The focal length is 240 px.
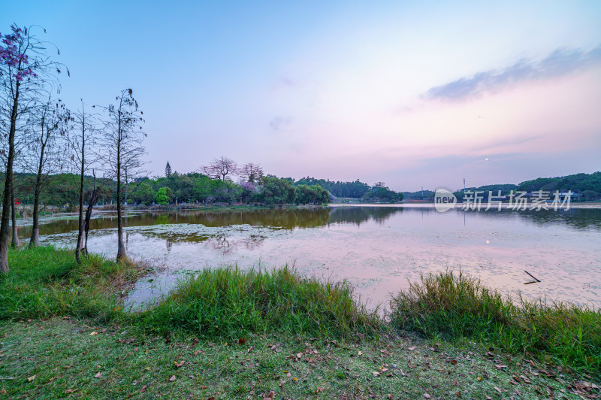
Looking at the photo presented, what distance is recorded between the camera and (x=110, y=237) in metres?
15.3

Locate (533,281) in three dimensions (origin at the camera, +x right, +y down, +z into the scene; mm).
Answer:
(6928, 2429, 7234)

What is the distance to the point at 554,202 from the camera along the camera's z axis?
206 feet

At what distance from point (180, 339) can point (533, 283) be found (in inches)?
368

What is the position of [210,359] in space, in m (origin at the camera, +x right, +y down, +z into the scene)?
(-1.24, 2.21, 3.36)

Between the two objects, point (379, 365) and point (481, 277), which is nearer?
point (379, 365)

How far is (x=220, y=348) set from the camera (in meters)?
3.70

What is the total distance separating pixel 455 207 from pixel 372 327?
66831 mm

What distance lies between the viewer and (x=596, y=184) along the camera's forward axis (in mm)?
67250

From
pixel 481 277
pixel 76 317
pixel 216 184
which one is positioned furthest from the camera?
pixel 216 184

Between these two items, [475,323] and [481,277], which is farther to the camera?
[481,277]

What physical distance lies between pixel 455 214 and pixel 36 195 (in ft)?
136

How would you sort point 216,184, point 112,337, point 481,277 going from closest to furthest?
1. point 112,337
2. point 481,277
3. point 216,184

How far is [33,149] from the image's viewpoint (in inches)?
279

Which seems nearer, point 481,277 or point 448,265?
point 481,277

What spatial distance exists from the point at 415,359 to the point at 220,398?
2728mm

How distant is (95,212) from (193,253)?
39.4 meters

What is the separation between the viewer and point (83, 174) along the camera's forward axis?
281 inches

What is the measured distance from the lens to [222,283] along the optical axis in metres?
5.38

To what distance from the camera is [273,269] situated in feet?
21.0

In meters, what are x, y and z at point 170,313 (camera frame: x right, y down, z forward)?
(-2.39, 2.07, 4.45)

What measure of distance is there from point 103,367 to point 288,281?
3511 mm

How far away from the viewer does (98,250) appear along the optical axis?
1157 cm
